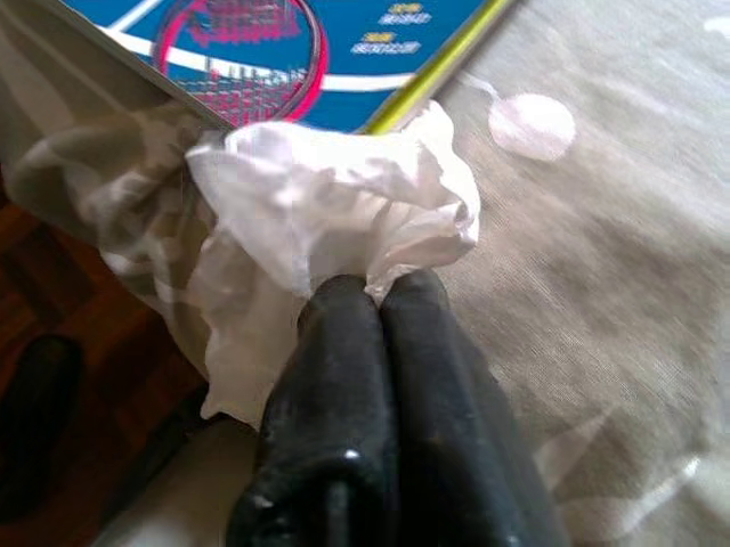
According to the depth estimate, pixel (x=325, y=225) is 9.6 cm from the camera.
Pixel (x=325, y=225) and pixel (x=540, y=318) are 5.5 cm apart.
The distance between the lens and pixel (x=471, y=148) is 11.7 cm.
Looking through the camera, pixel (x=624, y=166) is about 11.3 cm away.
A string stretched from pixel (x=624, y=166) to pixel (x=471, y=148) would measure 3.8 cm.
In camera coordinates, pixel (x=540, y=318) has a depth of 10.7 cm.
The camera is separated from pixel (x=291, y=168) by 9.7 cm.
